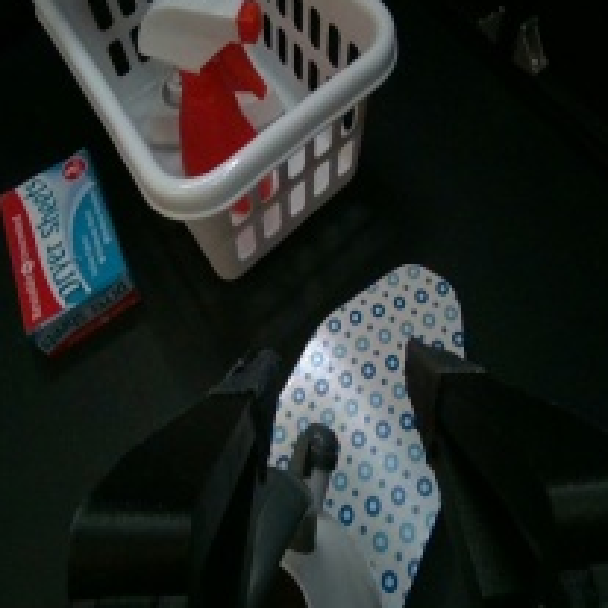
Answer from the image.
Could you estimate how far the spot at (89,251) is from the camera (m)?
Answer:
~0.383 m
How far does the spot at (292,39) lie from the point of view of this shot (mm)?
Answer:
~453 mm
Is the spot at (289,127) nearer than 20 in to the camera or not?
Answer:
yes
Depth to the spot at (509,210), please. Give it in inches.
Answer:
~16.6 in
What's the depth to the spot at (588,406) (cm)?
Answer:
~33.9 cm
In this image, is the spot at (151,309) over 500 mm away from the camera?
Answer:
no
